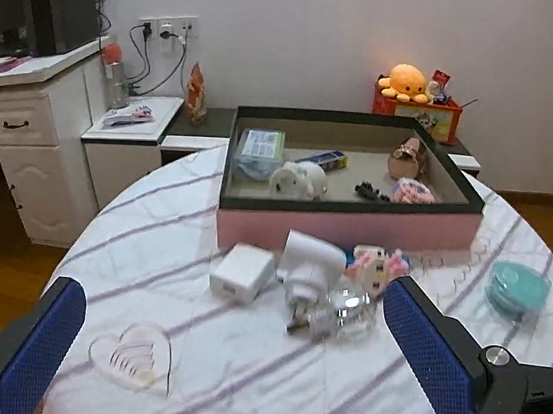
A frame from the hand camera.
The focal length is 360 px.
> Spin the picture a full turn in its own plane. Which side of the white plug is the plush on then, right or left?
right
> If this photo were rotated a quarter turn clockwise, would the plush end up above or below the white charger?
below
